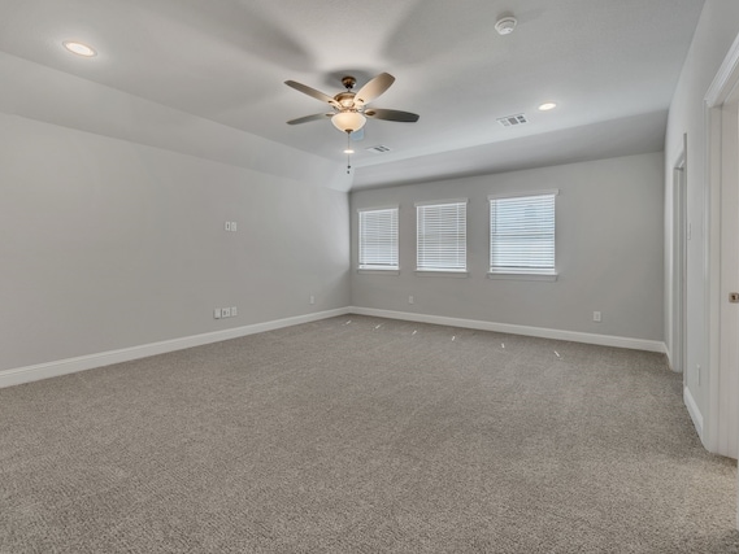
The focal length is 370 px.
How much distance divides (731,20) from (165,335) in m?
5.52

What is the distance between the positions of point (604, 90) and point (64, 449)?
16.7 feet

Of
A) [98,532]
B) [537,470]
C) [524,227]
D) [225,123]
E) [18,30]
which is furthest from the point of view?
[524,227]

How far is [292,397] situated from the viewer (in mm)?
3153

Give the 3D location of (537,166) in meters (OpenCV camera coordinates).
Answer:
(2.42, -1.59, 5.32)

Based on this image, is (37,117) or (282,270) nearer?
(37,117)

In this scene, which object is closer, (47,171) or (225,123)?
(47,171)

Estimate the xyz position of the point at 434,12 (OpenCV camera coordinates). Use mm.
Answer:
(411, -1673, 2329)

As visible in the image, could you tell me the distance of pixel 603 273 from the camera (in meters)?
4.93

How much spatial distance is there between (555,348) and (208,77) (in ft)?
15.9

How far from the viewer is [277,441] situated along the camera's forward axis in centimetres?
240

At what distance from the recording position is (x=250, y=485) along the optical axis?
1933 mm

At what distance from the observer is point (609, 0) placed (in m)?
2.23

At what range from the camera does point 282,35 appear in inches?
101

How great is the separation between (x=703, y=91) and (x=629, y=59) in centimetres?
74

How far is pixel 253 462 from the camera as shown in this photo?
216 centimetres

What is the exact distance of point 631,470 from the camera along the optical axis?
2061mm

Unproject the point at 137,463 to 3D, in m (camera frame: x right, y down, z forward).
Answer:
(-1.35, 1.09, 2.14)

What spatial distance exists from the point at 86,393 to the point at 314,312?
3804 millimetres

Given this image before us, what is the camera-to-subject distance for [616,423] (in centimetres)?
264

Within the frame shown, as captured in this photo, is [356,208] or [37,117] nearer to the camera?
[37,117]

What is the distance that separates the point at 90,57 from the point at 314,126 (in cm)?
221

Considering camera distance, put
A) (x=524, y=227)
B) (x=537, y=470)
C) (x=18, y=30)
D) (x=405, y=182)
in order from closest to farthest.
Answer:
(x=537, y=470) < (x=18, y=30) < (x=524, y=227) < (x=405, y=182)
